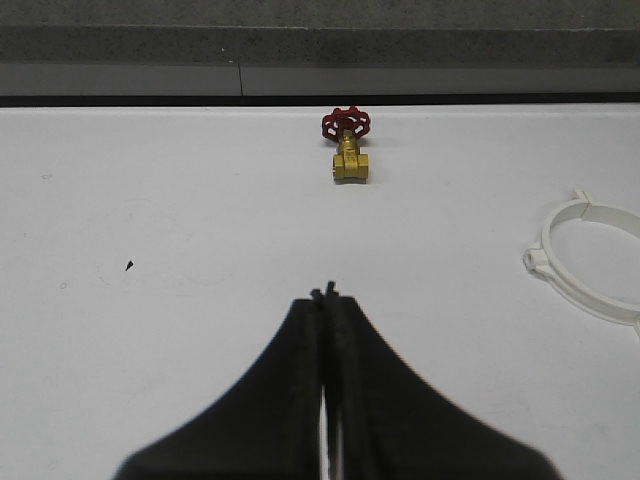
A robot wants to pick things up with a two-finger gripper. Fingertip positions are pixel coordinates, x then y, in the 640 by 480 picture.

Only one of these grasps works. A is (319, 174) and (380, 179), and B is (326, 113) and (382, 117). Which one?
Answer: A

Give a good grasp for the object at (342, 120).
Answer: [[328, 147], [368, 147]]

